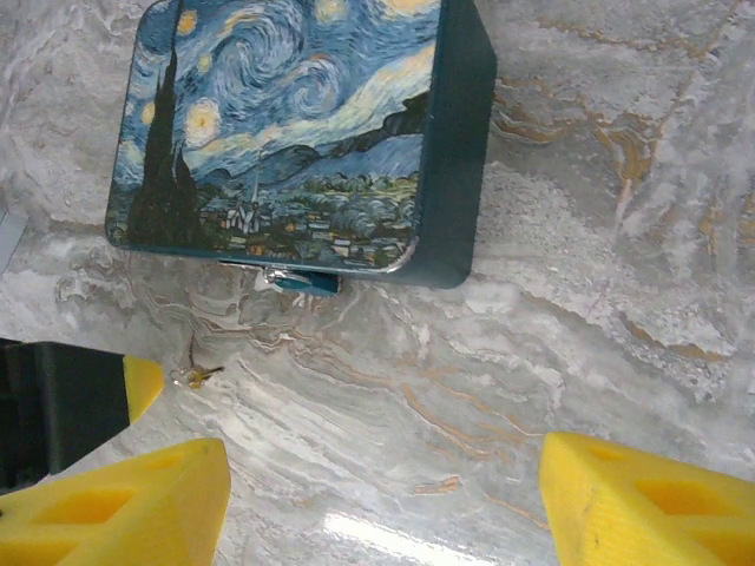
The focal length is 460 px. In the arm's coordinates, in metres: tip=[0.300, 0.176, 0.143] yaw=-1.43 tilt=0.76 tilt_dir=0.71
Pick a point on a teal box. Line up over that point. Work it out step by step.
Teal box: at (304, 136)
Where the gripper would land: (515, 406)
Offset right in the picture ≈ -0.058 m
Offset up in the picture ≈ 0.107 m
Picture right, in the arm's axes = (cos(yaw), sin(yaw)) = (cos(-1.43), sin(-1.43)) = (0.140, -0.990)
Picture up, in the arm's axes = (-sin(yaw), cos(yaw)) = (0.990, 0.140)
Move = offset right × picture right + offset up × picture up = -0.058 × (0.140, -0.990) + 0.107 × (0.990, 0.140) = (0.098, 0.072) m
Target = tip + move = (0.300, 0.176) + (0.098, 0.072) = (0.398, 0.248) m
Length of the move = √(0.098² + 0.072²) = 0.122 m
Lined up already (within 0.02 m)? 0.122 ≥ 0.02, so no
